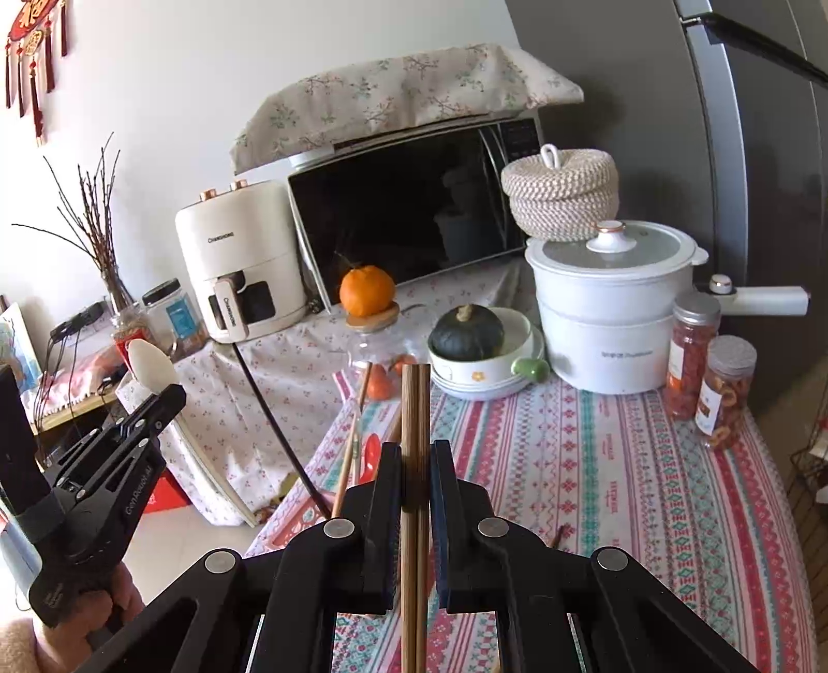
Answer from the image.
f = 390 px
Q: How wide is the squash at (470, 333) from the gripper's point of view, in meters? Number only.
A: 0.104
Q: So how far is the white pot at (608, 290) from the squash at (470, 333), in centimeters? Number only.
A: 19.8
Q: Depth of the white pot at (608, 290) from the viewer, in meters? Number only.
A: 0.383
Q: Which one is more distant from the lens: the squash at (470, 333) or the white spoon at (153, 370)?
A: squash
